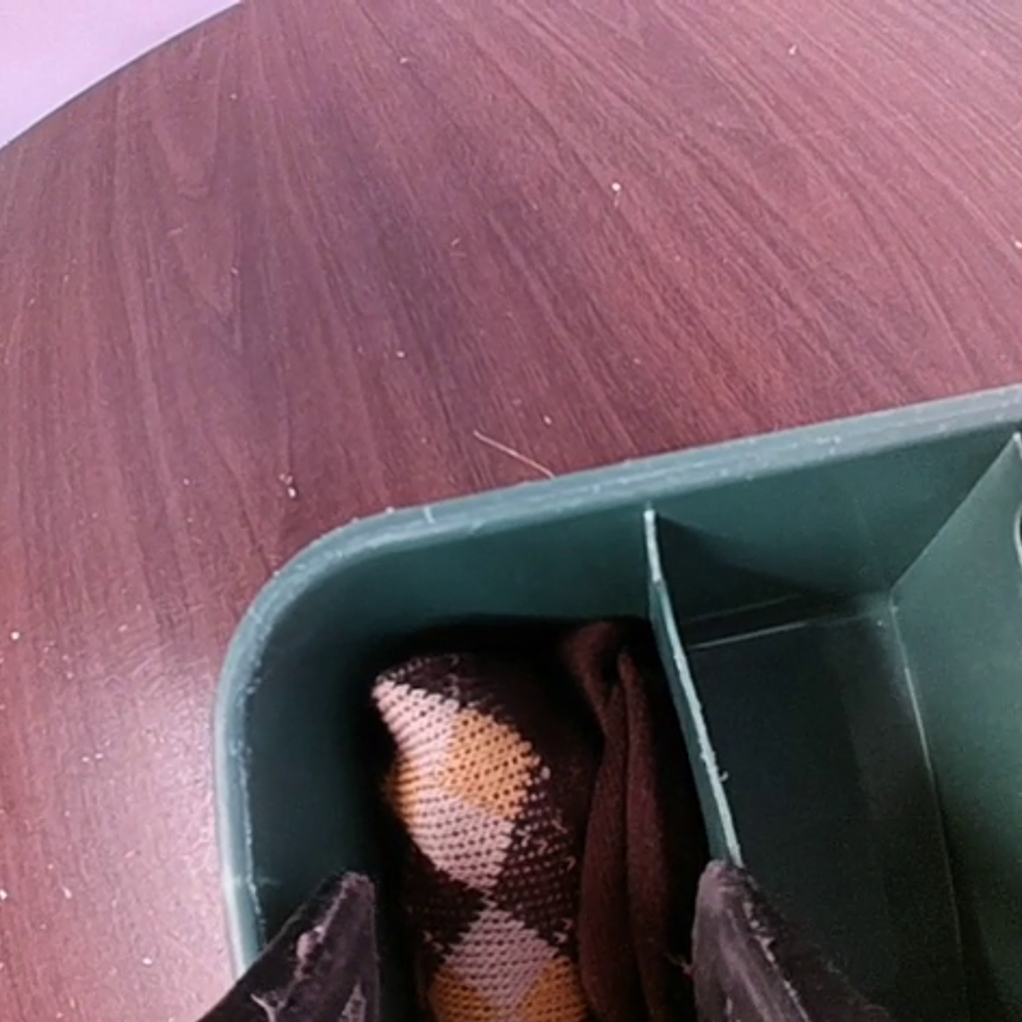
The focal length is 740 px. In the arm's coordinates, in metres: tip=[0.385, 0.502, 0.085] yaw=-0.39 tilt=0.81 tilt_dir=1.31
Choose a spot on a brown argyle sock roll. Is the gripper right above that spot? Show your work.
Brown argyle sock roll: at (542, 789)
Where the gripper would land: (548, 898)
Error right in the image ≈ -0.001 m
Error up in the image ≈ 0.017 m
Image right, in the arm's axes = (cos(yaw), sin(yaw)) = (cos(-0.39), sin(-0.39)) = (0.925, -0.380)
Image up, in the arm's axes = (-sin(yaw), cos(yaw)) = (0.380, 0.925)
Move = error right × image right + error up × image up = -0.001 × (0.925, -0.380) + 0.017 × (0.380, 0.925) = (0.006, 0.016) m
Target = tip + move = (0.385, 0.502) + (0.006, 0.016) = (0.391, 0.518) m
Length of the move = √(0.006² + 0.016²) = 0.017 m
Lined up (within 0.02 m)? 0.017 < 0.02, so yes
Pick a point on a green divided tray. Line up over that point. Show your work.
Green divided tray: at (927, 616)
Where the gripper would land: (548, 898)
Error right in the image ≈ 0.079 m
Error up in the image ≈ 0.047 m
Image right, in the arm's axes = (cos(yaw), sin(yaw)) = (cos(-0.39), sin(-0.39)) = (0.925, -0.380)
Image up, in the arm's axes = (-sin(yaw), cos(yaw)) = (0.380, 0.925)
Move = error right × image right + error up × image up = 0.079 × (0.925, -0.380) + 0.047 × (0.380, 0.925) = (0.091, 0.013) m
Target = tip + move = (0.385, 0.502) + (0.091, 0.013) = (0.476, 0.515) m
Length of the move = √(0.091² + 0.013²) = 0.092 m
Already lined up (within 0.02 m)? 0.092 ≥ 0.02, so no
